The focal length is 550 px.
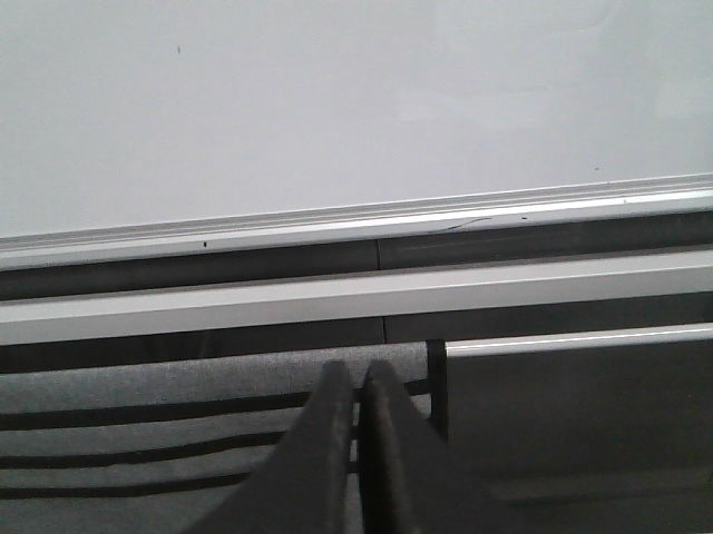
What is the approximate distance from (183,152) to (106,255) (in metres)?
0.08

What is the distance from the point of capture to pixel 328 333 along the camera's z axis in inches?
13.30

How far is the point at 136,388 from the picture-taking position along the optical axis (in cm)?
36.1

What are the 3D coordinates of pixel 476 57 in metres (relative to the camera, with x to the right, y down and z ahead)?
(0.052, -0.081, 0.239)

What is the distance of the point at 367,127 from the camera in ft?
0.85

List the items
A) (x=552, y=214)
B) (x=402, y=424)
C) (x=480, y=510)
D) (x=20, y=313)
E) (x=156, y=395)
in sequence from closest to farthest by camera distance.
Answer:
(x=480, y=510), (x=402, y=424), (x=552, y=214), (x=20, y=313), (x=156, y=395)

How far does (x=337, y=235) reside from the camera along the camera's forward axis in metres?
0.29

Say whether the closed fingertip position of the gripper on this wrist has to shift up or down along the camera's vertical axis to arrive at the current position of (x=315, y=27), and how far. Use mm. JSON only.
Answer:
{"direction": "up", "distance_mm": 124}

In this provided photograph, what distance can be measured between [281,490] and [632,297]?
0.30m

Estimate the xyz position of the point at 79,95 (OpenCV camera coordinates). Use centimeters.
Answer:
(-12.5, -6.8, 25.1)

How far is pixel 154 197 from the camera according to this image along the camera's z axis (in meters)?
0.28

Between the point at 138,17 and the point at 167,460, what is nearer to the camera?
the point at 138,17

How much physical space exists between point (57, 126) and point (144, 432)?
0.22 meters

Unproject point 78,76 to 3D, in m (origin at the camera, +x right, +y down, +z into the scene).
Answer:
(-0.123, -0.075, 0.246)

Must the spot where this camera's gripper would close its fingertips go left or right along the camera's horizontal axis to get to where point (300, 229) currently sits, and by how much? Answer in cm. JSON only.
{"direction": "left", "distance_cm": 3.0}

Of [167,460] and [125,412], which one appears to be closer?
[125,412]

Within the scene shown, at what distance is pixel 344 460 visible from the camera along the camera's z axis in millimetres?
79

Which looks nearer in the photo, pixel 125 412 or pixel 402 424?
pixel 402 424

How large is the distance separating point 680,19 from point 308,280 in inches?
8.57

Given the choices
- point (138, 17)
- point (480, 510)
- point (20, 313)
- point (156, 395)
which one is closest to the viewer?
point (480, 510)

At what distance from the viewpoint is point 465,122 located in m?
0.26

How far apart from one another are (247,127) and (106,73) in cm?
6.4

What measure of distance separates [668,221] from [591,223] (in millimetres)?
41

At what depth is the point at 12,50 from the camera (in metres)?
0.24

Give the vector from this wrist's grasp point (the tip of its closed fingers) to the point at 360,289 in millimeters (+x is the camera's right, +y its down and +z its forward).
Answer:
(2, -7, 196)

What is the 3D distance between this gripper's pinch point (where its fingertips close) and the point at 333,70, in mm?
168

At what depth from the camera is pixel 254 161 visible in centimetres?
26.9
